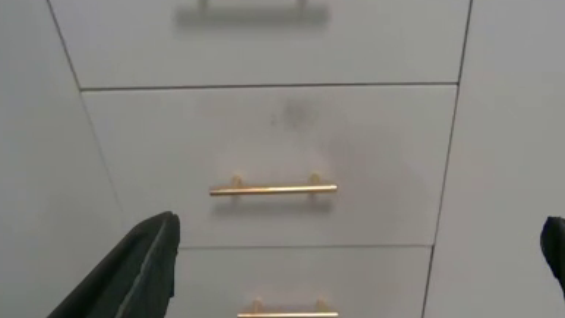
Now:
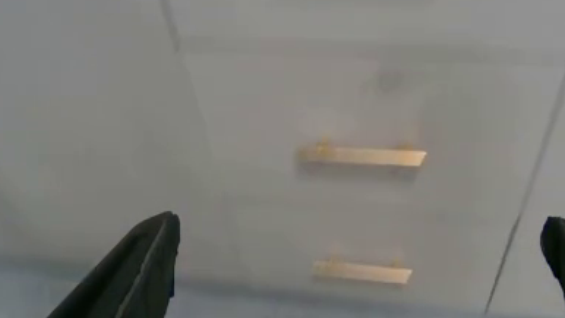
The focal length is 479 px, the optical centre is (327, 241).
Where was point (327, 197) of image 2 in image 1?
[244, 240]
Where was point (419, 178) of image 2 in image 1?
[335, 208]
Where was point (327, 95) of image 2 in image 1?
[233, 133]
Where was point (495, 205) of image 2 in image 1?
[410, 231]
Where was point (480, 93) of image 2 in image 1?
[379, 119]
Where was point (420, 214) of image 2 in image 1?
[340, 248]
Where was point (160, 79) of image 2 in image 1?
[58, 129]
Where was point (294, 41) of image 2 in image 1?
[195, 80]
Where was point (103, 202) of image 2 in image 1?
[0, 274]
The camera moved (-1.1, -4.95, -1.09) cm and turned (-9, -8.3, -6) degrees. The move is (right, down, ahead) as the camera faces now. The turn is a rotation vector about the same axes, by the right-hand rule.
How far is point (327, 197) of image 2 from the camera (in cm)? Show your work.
Match in image 1: (244, 240)
Lens distortion: small
With the camera's turn undone = (244, 240) rotated by (9, 8.3, 6) degrees = (318, 160)
Shift in y = 160 − 197 = -37 px
Pixels from centre = 160 − 241 = -81 px
Depth = (focal length × move down − pixels from centre × move ahead) / shift = (479 × (-4.95) − (-81) × (-1.09)) / (-37) = (-2371.05 − 88.29) / (-37) = -2459.34 / (-37) = 66.5 cm
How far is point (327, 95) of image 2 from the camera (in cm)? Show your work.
Match in image 1: (233, 133)
Lens distortion: small
With the camera's turn undone = (233, 133) rotated by (9, 8.3, 6) degrees = (317, 47)
Shift in y = 47 − 95 = -48 px
Pixels from centre = 47 − 241 = -194 px
Depth = (focal length × move down − pixels from centre × move ahead) / shift = (479 × (-4.95) − (-194) × (-1.09)) / (-48) = (-2371.05 − 211.46) / (-48) = -2582.51 / (-48) = 53.8 cm
